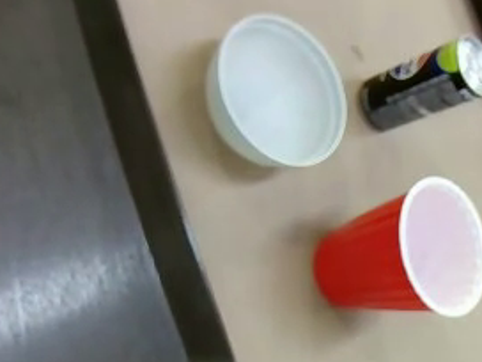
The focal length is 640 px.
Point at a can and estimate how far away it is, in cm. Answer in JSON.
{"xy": [452, 75], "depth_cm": 48.0}
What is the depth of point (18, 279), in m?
0.339
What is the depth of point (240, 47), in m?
0.443
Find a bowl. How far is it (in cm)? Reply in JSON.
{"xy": [275, 87], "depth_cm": 47.7}
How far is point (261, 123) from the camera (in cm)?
47.1
